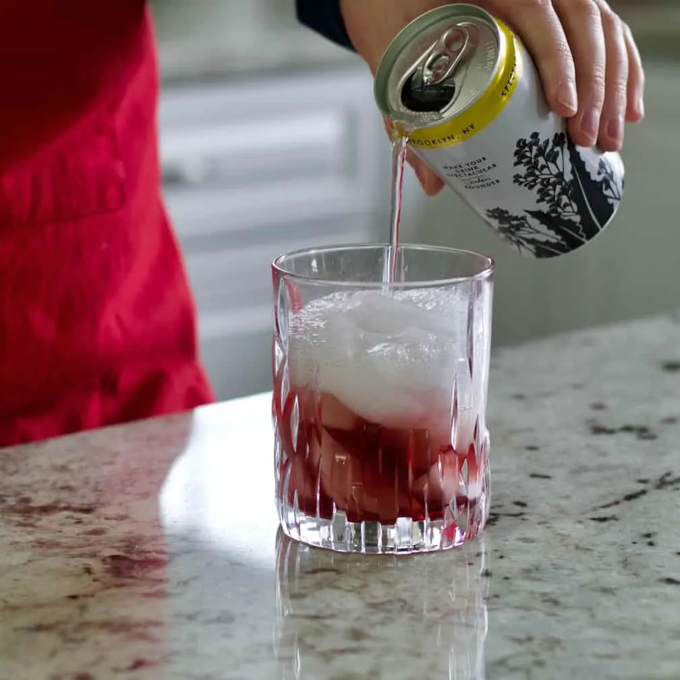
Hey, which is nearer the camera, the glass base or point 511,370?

glass base

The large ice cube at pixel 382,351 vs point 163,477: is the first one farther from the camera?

Nope.

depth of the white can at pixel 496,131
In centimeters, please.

71

